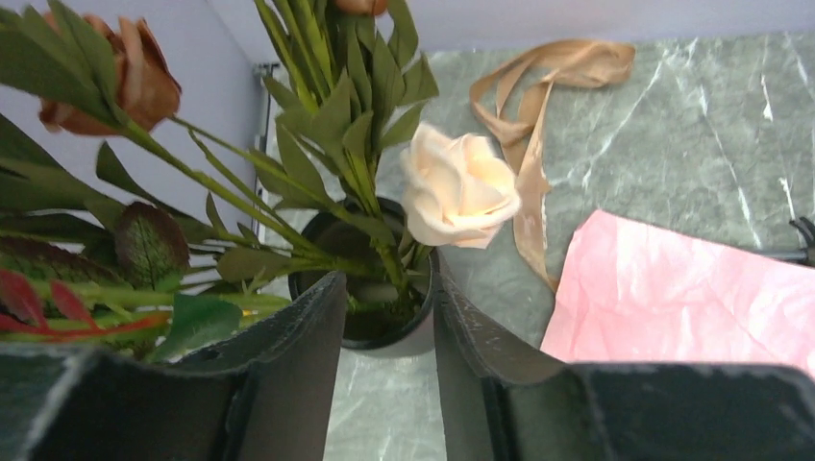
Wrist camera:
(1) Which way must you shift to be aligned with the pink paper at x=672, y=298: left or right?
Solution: right
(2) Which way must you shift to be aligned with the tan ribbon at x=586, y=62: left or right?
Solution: right
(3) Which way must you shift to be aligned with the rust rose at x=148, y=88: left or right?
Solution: left
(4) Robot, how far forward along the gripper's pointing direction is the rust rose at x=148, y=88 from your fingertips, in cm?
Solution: 3.8
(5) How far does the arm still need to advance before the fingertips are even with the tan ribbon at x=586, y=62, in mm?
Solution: 316
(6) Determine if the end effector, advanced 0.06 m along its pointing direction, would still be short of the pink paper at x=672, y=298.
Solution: yes
